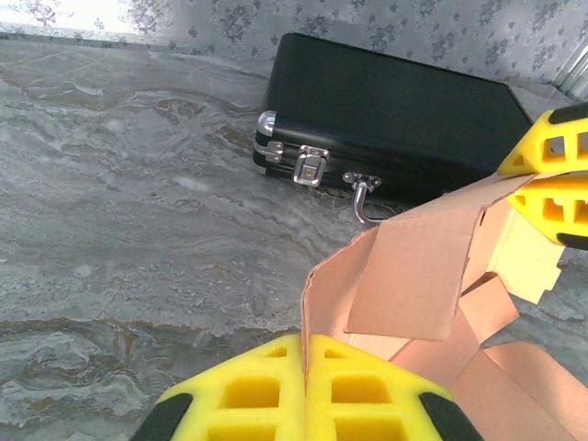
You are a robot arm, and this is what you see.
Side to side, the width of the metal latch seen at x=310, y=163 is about 2.5 cm.
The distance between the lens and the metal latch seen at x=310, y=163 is 31.3 cm.
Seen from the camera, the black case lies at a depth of 33.0 cm.
